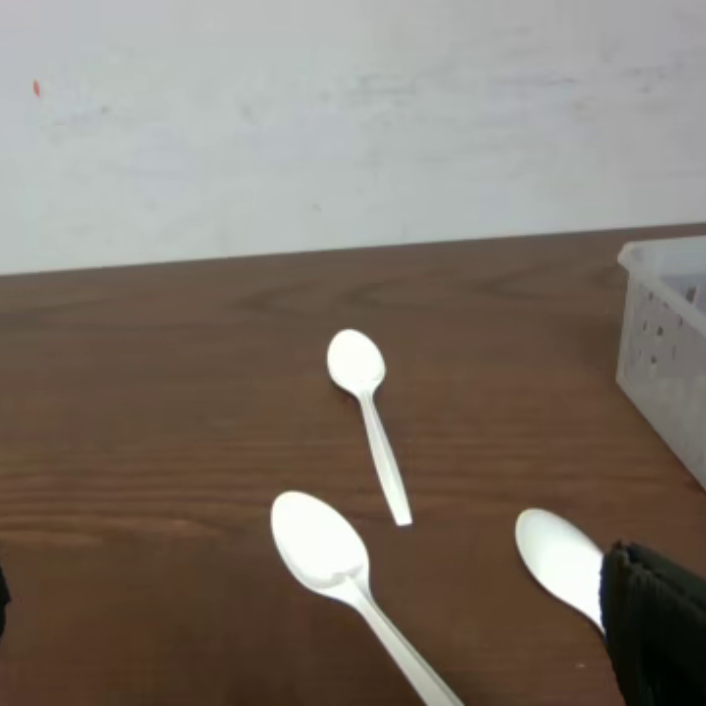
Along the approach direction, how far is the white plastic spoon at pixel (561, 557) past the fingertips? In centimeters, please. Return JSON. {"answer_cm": 14.7}
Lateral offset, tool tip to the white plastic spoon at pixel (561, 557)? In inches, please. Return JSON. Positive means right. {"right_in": 4.8}
